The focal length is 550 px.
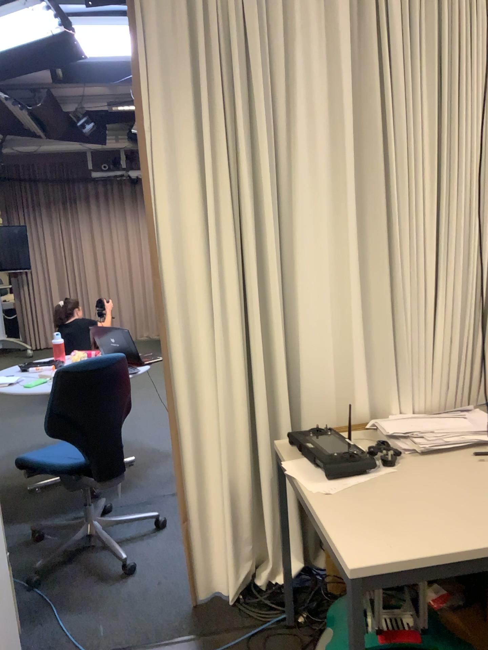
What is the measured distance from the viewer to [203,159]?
1.98m

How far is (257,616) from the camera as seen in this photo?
2.16 metres

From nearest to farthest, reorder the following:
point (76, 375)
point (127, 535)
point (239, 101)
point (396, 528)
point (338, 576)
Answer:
point (396, 528) < point (338, 576) < point (239, 101) < point (76, 375) < point (127, 535)

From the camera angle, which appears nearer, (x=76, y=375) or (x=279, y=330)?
(x=279, y=330)

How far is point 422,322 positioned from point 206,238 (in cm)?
93

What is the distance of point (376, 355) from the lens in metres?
2.25

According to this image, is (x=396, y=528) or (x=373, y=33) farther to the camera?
(x=373, y=33)

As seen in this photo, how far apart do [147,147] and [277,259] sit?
63 centimetres

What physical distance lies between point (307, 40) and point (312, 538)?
1934mm

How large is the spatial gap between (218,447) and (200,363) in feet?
1.13

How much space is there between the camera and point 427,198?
211 cm

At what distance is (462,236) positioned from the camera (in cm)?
216

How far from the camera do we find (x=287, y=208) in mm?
2078

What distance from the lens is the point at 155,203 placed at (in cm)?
197

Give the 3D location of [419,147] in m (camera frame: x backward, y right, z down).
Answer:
(-2.07, 0.66, -0.67)

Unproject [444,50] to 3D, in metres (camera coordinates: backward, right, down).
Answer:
(-2.04, 0.75, -1.02)

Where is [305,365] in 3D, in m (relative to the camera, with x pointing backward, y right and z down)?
(-2.17, 0.24, 0.17)

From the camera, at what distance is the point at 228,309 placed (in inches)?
80.8

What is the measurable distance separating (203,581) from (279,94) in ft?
6.38

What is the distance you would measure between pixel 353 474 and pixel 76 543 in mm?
1697

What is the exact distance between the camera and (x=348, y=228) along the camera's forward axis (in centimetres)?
215

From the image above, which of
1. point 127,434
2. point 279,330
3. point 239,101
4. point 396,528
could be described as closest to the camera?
point 396,528

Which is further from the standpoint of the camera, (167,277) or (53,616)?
(53,616)
